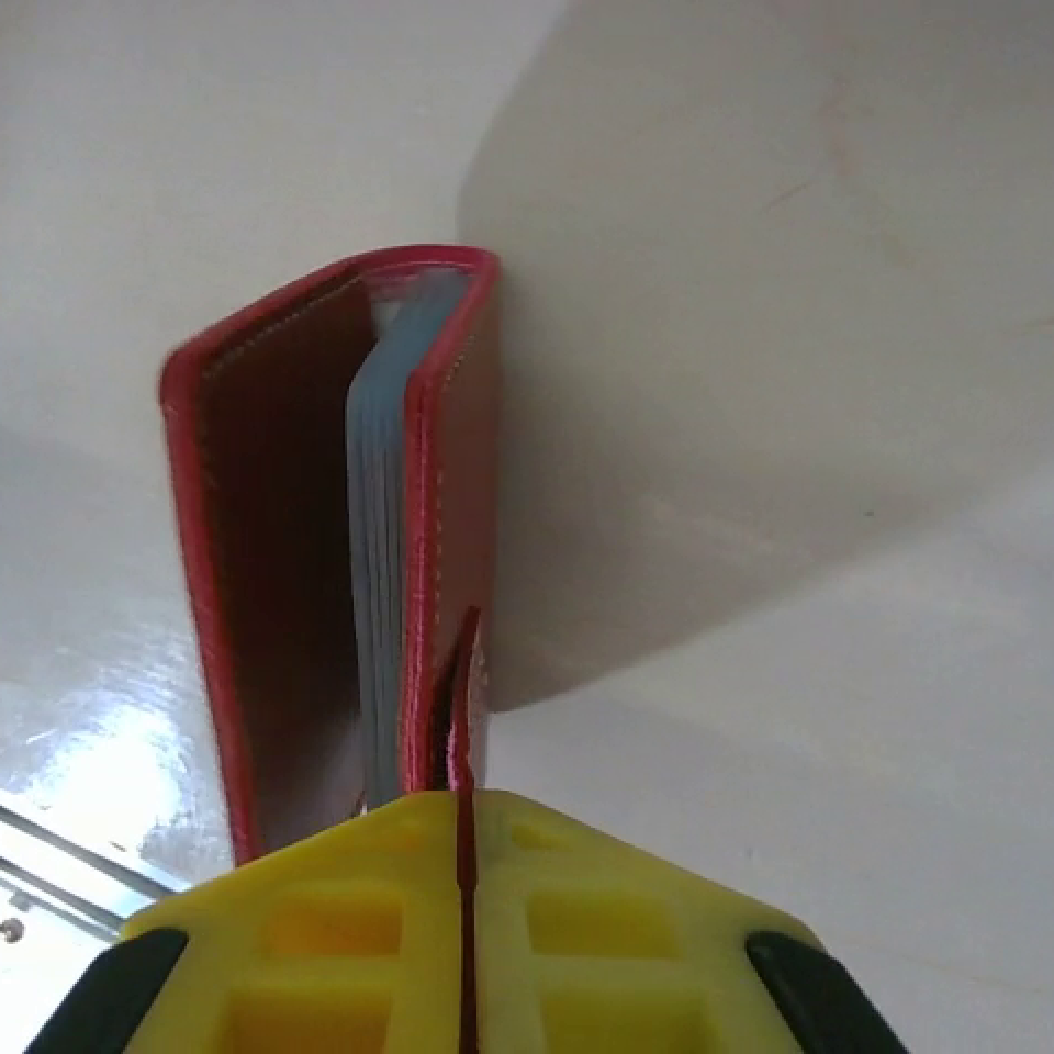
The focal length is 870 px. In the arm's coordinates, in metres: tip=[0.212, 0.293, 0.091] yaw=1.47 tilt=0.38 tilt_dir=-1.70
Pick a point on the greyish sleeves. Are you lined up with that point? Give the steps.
Greyish sleeves: pixel (380, 528)
Going straight down, the gripper lands at: (623, 538)
Offset right in the picture ≈ -0.021 m
Offset up in the picture ≈ 0.023 m
Picture right, in the arm's axes = (cos(yaw), sin(yaw)) = (cos(1.47), sin(1.47)) = (0.101, 0.995)
Picture up, in the arm's axes = (-sin(yaw), cos(yaw)) = (-0.995, 0.101)
Move = offset right × picture right + offset up × picture up = -0.021 × (0.101, 0.995) + 0.023 × (-0.995, 0.101) = (-0.025, -0.019) m
Target = tip + move = (0.212, 0.293) + (-0.025, -0.019) = (0.187, 0.274) m
Distance to move = √((-0.025)² + (-0.019)²) = 0.031 m
Lined up (within 0.02 m)? 0.031 ≥ 0.02, so no
